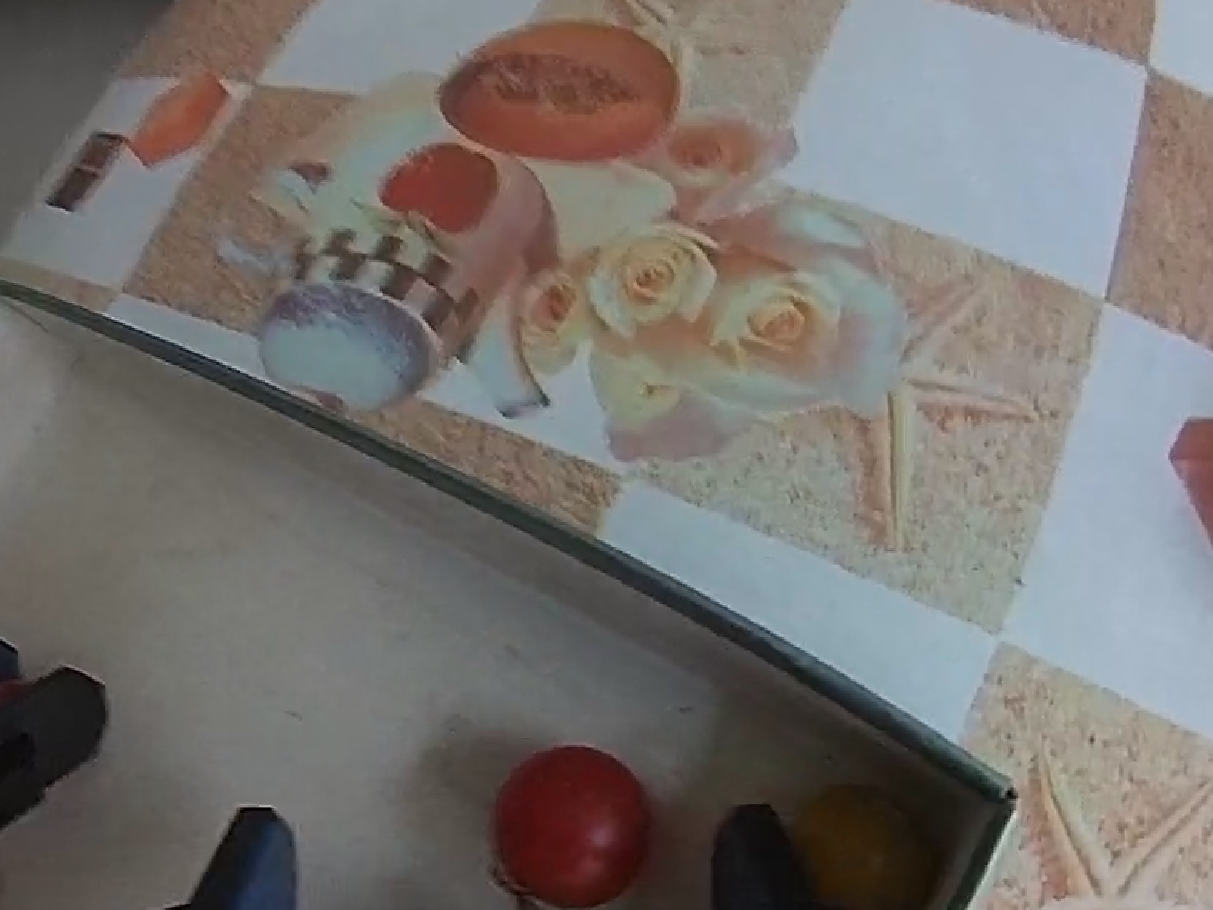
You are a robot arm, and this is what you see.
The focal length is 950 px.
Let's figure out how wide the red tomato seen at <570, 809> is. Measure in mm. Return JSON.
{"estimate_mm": 21}

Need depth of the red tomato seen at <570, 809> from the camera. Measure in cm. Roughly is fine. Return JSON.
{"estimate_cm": 12}

